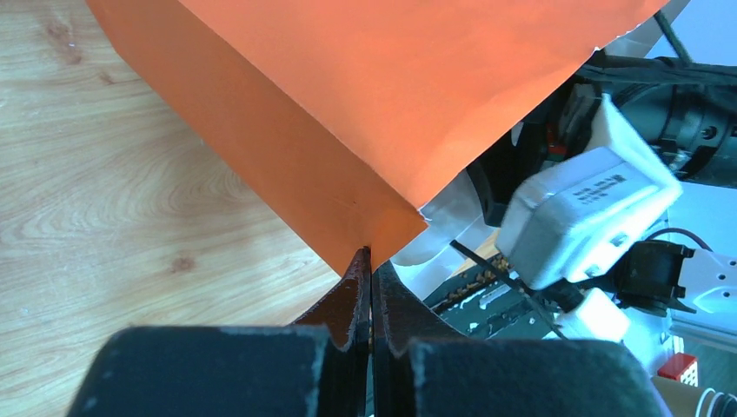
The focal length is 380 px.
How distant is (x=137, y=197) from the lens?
0.27 meters

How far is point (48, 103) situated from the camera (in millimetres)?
242

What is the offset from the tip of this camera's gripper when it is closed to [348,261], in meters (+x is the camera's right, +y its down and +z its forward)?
(-0.009, 0.002, 0.001)

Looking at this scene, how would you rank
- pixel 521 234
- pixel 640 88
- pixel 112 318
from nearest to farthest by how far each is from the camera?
pixel 521 234 → pixel 640 88 → pixel 112 318

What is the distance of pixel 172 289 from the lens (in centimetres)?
28.6

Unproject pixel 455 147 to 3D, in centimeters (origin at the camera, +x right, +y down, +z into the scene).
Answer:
(2.2, -1.7, 10.1)

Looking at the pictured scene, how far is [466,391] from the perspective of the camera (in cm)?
3.1

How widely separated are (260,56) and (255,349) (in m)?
0.10

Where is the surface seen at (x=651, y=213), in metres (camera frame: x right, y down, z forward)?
(0.087, 0.000, 0.118)

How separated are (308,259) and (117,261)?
0.479 ft

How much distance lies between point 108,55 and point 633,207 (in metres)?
0.32

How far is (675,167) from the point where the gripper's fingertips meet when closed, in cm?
14.6

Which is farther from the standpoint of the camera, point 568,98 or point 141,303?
point 141,303

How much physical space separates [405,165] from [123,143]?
252 millimetres

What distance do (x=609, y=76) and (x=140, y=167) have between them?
11.56 inches

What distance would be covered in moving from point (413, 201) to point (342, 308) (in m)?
0.03

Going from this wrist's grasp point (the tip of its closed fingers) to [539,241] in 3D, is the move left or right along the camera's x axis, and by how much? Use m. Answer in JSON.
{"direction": "right", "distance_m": 0.054}

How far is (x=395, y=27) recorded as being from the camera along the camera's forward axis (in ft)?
0.36

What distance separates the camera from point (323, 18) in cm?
10.9

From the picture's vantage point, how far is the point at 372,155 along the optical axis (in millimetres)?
101

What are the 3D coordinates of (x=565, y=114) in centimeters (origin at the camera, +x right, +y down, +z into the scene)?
(8.1, -4.2, 16.0)

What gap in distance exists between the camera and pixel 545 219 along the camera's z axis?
116mm

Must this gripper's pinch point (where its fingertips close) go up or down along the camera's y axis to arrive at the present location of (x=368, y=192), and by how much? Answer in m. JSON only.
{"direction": "up", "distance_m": 0.023}

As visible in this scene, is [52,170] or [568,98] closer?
[568,98]

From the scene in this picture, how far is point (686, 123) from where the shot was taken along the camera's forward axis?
16.2 centimetres

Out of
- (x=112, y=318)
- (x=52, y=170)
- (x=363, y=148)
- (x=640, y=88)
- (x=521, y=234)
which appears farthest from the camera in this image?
(x=112, y=318)
